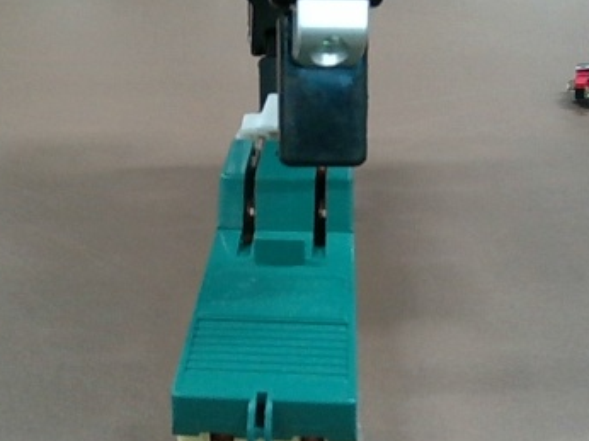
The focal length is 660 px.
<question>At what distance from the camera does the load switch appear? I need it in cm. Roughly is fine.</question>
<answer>roughly 16 cm</answer>
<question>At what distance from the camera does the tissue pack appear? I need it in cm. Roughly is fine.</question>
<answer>This photo doesn't show any tissue pack.</answer>
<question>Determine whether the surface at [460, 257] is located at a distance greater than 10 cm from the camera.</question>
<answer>yes</answer>
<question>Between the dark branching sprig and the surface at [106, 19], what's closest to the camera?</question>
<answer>I can't tell, because I don't see any dark branching sprig.</answer>
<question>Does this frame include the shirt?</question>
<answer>no</answer>
